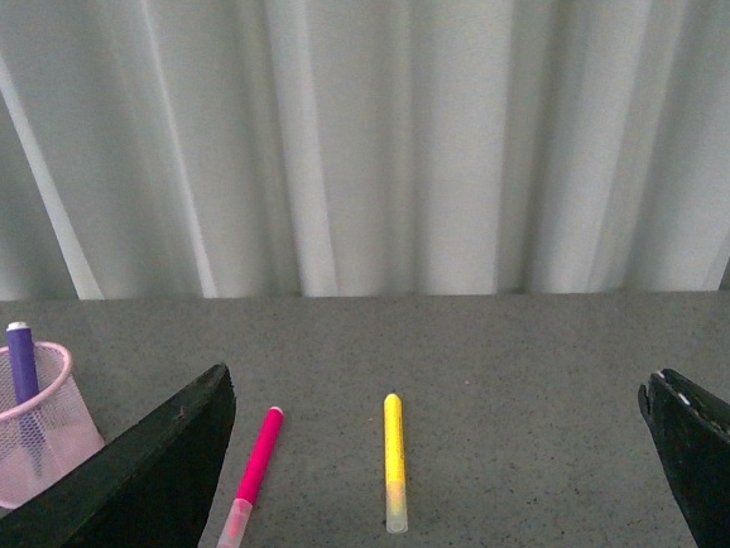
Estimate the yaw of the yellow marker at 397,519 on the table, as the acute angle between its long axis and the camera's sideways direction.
Approximately 89 degrees.
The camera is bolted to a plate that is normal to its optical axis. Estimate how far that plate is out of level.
Approximately 61 degrees.
